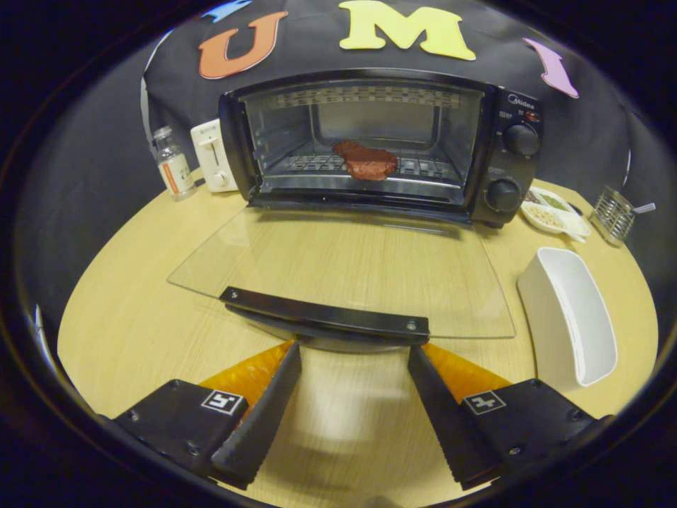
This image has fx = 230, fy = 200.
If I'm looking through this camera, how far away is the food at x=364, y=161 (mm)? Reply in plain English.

The estimated depth of the food at x=364, y=161 from the camera is 244 mm.

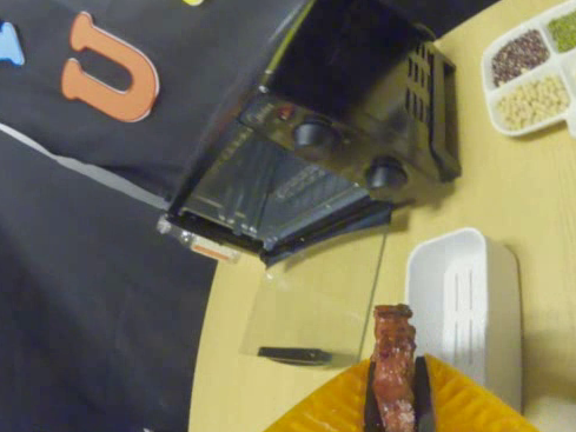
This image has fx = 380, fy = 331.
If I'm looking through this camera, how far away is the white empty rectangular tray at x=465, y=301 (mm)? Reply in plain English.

The estimated depth of the white empty rectangular tray at x=465, y=301 from the camera is 238 mm.

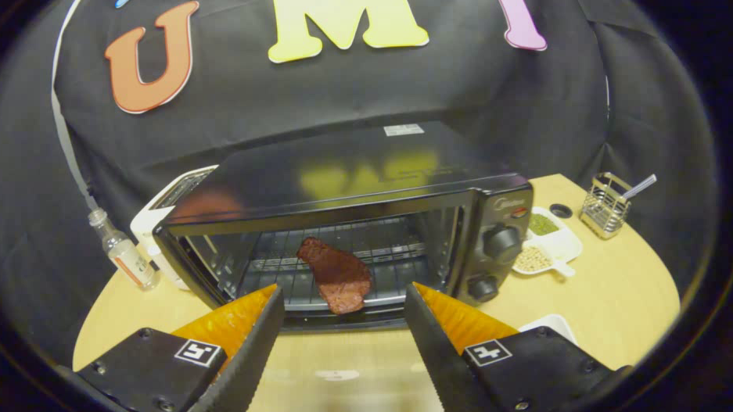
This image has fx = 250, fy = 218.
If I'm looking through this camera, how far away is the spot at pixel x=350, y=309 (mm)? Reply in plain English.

The estimated depth of the spot at pixel x=350, y=309 from the camera is 237 mm.

